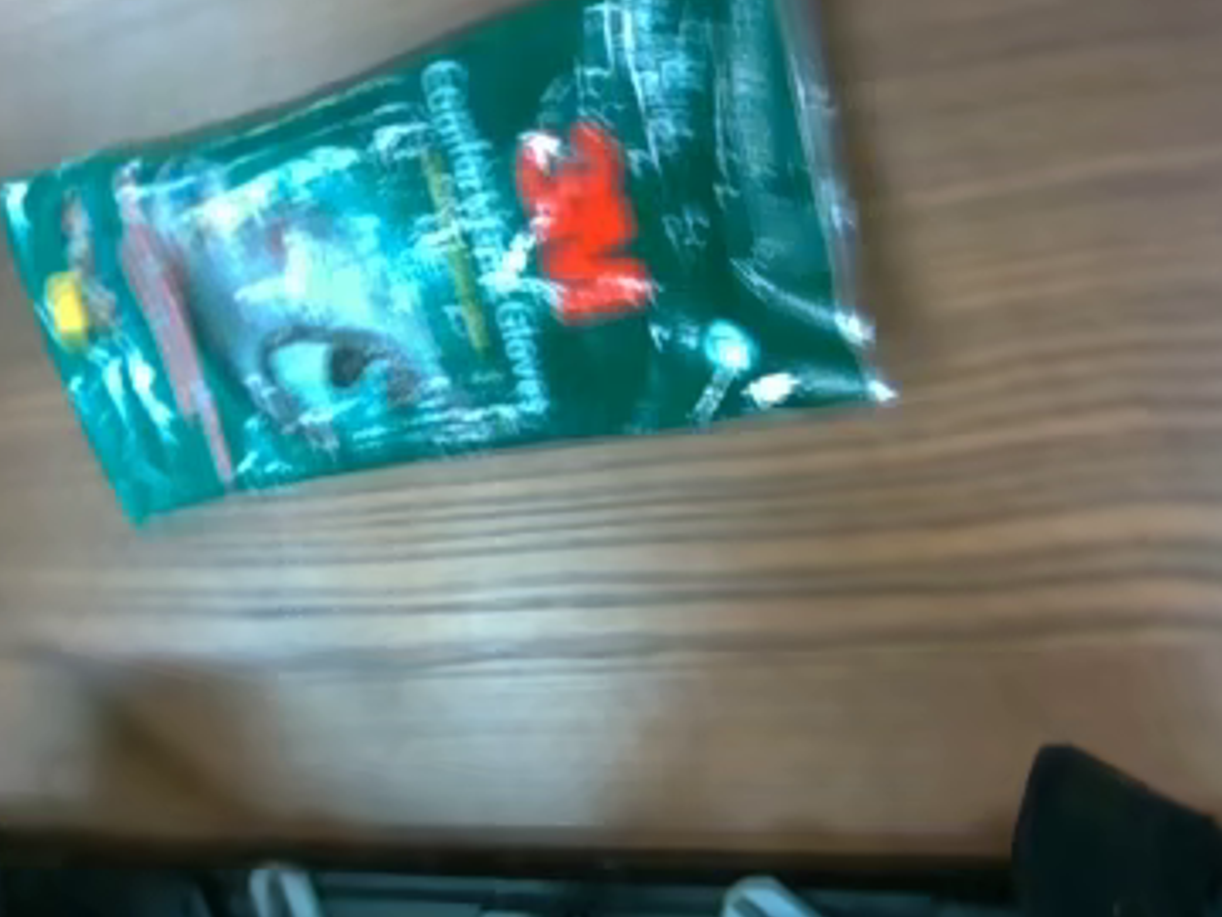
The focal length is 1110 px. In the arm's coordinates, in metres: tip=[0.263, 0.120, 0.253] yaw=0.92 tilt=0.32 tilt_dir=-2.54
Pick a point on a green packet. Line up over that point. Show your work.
Green packet: at (507, 246)
Where the gripper would land: (752, 247)
Error right in the image ≈ -0.075 m
Error up in the image ≈ -0.006 m
Image right, in the arm's axes = (cos(yaw), sin(yaw)) = (cos(0.92), sin(0.92)) = (0.606, 0.796)
Image up, in the arm's axes = (-sin(yaw), cos(yaw)) = (-0.796, 0.606)
Move = error right × image right + error up × image up = -0.075 × (0.606, 0.796) + (-0.006) × (-0.796, 0.606) = (-0.041, -0.063) m
Target = tip + move = (0.263, 0.120) + (-0.041, -0.063) = (0.222, 0.057) m
Length of the move = √((-0.041)² + (-0.063)²) = 0.075 m
Lined up before moving (within 0.02 m)? 0.075 ≥ 0.02, so no
